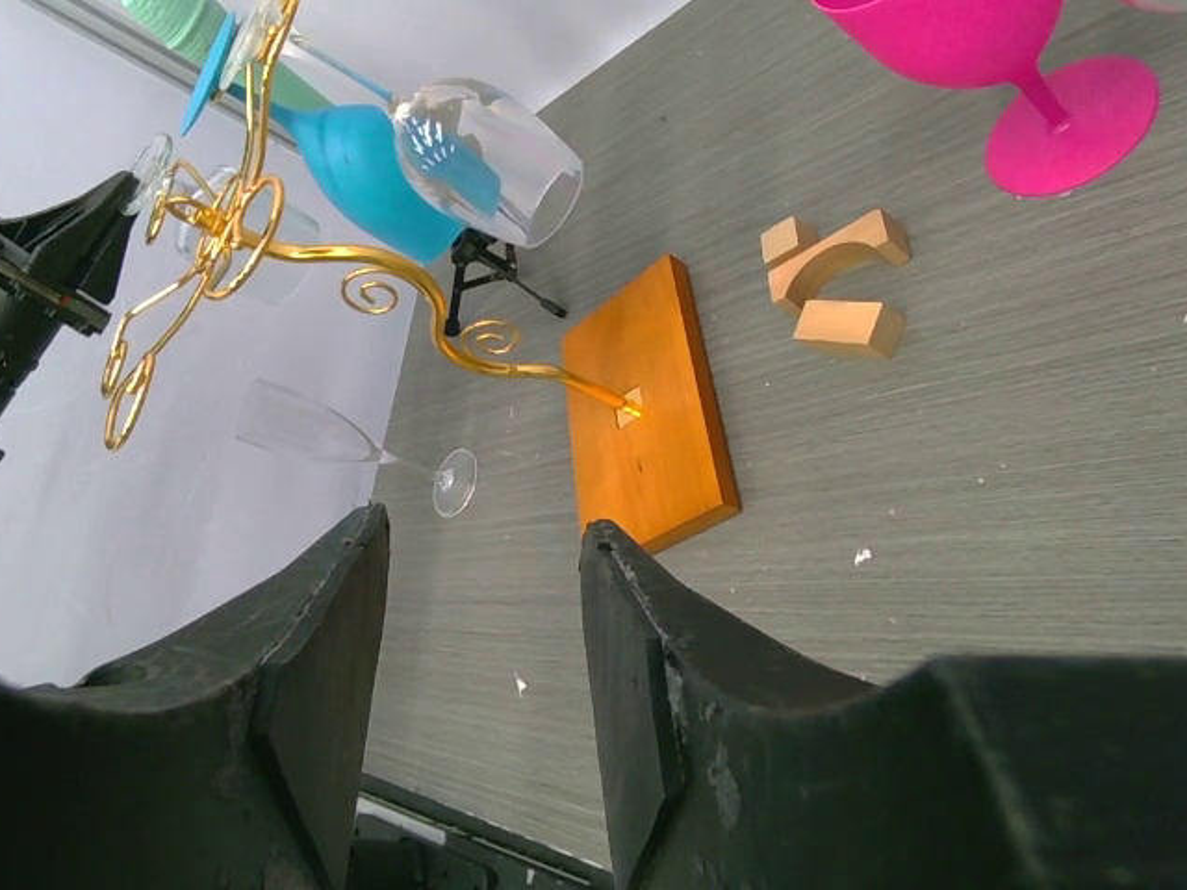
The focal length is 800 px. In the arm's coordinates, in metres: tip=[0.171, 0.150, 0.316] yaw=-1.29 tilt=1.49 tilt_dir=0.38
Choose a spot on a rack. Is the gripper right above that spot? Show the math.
Rack: at (264, 240)
Where the gripper would land: (1125, 747)
Offset right in the image ~ -0.201 m
Offset up in the image ~ 0.251 m
Image right, in the arm's axes = (cos(yaw), sin(yaw)) = (cos(-1.29), sin(-1.29)) = (0.277, -0.961)
Image up, in the arm's axes = (-sin(yaw), cos(yaw)) = (0.961, 0.277)
Move = offset right * image right + offset up * image up = -0.201 * (0.277, -0.961) + 0.251 * (0.961, 0.277) = (0.186, 0.263) m
New position = tip + move = (0.171, 0.150) + (0.186, 0.263) = (0.357, 0.413) m
Length of the move = sqrt(0.186**2 + 0.263**2) = 0.322 m
Lined up (within 0.02 m)? 0.322 >= 0.02, so no
